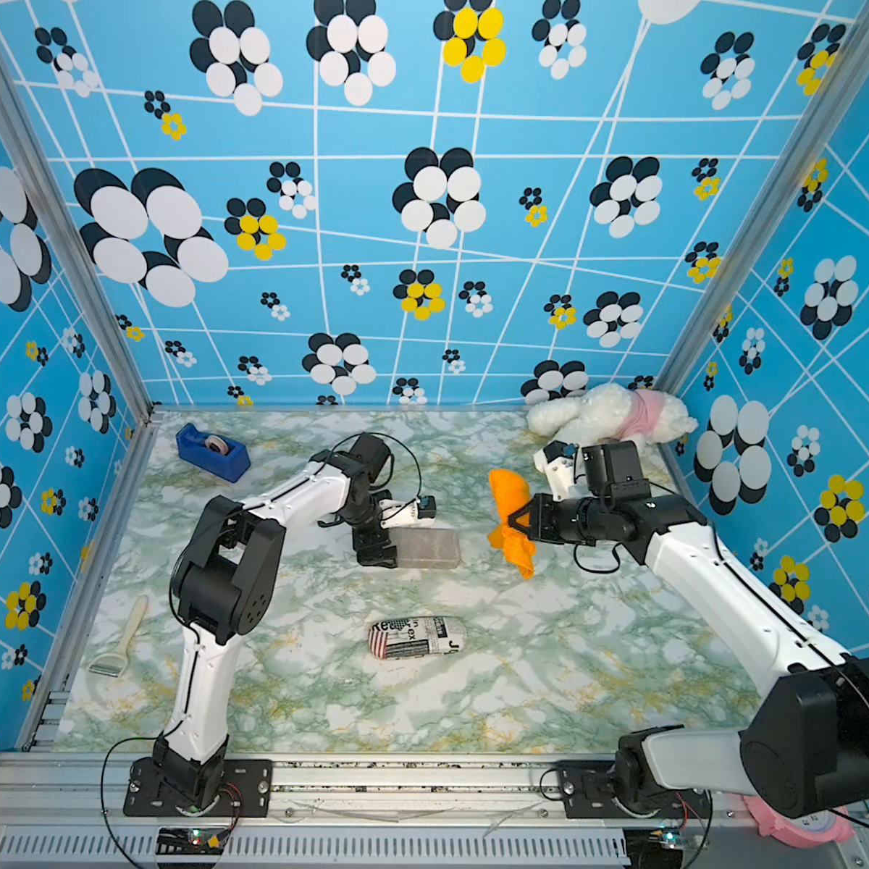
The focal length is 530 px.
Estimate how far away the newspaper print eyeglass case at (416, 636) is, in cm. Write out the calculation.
Edges: (369, 641), (464, 631)
True span ≈ 15.5 cm
Span in pixels = √((464 − 369)² + (641 − 631)²) = 96 px
Depth = focal length × true span / span in pixels = 530 × 15.5 / 96 = 85.6 cm
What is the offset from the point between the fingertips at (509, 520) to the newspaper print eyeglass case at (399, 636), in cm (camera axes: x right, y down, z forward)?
-17.2, 19.1, 2.1
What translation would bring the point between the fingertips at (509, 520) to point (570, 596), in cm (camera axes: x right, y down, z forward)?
13.5, 14.7, 10.3
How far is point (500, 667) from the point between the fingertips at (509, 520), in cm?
24.2
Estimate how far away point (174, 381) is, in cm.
121.5
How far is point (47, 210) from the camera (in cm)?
87.9
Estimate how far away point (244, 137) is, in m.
0.826
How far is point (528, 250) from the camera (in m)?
0.969
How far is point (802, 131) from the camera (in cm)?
80.0
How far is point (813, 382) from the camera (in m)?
0.829
